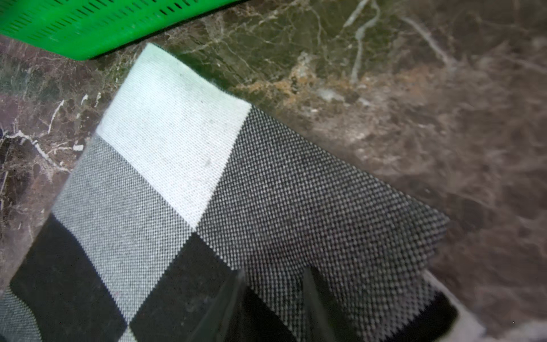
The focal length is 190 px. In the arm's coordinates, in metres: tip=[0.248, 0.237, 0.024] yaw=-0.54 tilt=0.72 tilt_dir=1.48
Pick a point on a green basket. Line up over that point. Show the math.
Green basket: at (78, 29)
Going straight down, the gripper lands at: (274, 279)
Offset right in the picture ≈ -0.160 m
Offset up in the picture ≈ 0.166 m
Picture right, in the arm's axes = (cos(yaw), sin(yaw)) = (cos(-0.54), sin(-0.54)) = (0.858, -0.514)
Picture up, in the arm's axes = (-sin(yaw), cos(yaw)) = (0.514, 0.858)
Move = offset right · picture right + offset up · picture up = -0.160 · (0.858, -0.514) + 0.166 · (0.514, 0.858) = (-0.052, 0.225) m
New position = tip + move = (0.248, 0.237) + (-0.052, 0.225) = (0.196, 0.462) m
Distance to move = √((-0.052)² + 0.225²) = 0.231 m
Lined up before the move (within 0.02 m)? 0.231 ≥ 0.02, so no
